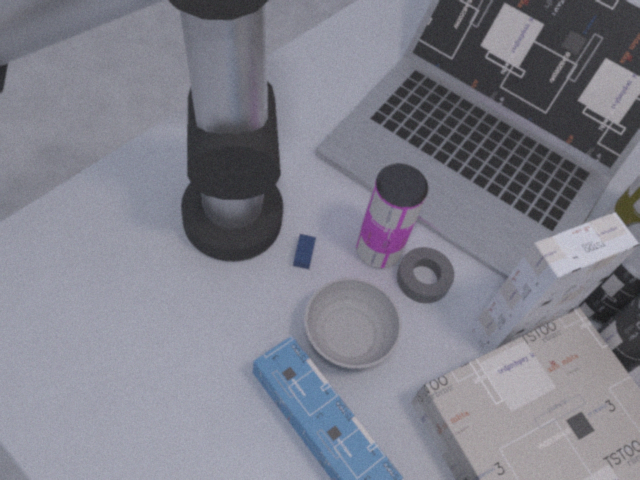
distance from camera to the can at (391,214) (inches): 27.0
d(the point at (290,344), the block at (304,251)) (inches): 4.8
depth to the block at (304,251) (inches): 30.3
deeper object, the point at (35,370) vs the point at (333,215): point at (333,215)
the point at (59,47) depth (inches): 71.6
spatial distance the can at (391,214) to the bowl at (353,323) (inches): 5.2
measured depth of the bowl at (353,323) (inches): 29.2
estimated depth of the point at (550,144) (inches): 35.1
